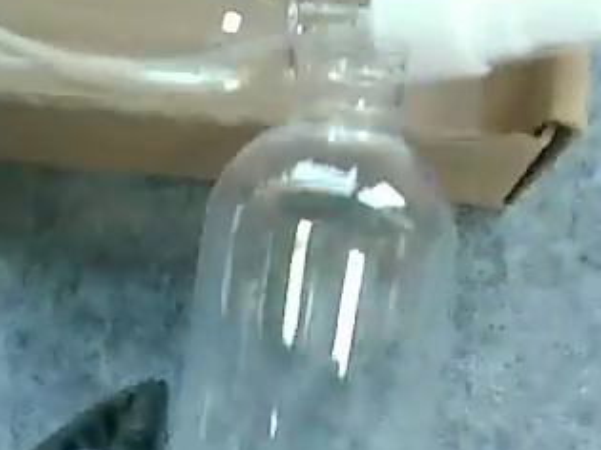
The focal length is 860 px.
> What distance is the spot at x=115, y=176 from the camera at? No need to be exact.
0.19 m.
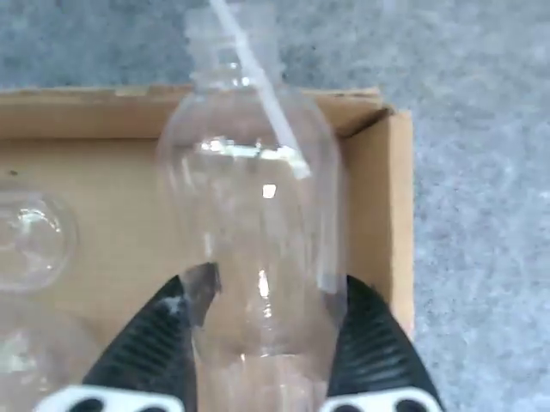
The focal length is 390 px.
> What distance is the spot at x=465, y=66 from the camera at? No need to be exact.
0.14 m.
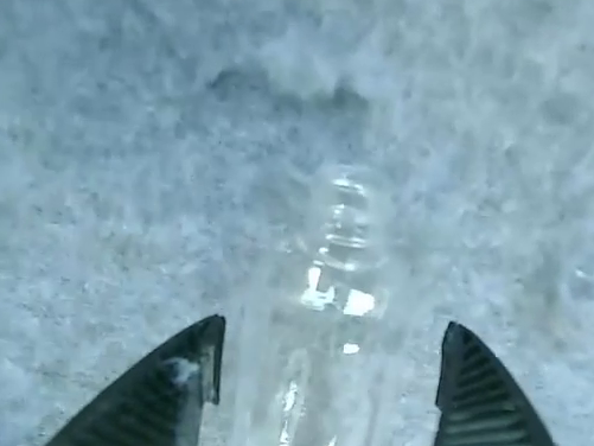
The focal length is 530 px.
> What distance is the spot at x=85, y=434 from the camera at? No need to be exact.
0.08 m.
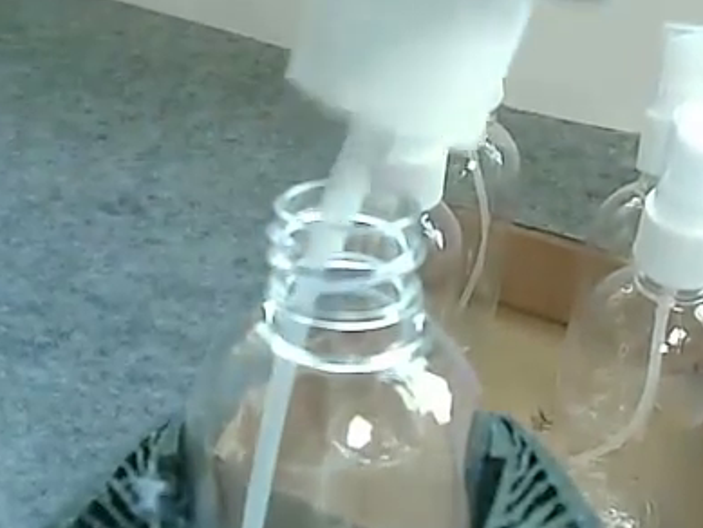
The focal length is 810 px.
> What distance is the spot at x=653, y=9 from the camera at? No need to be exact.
0.44 m.
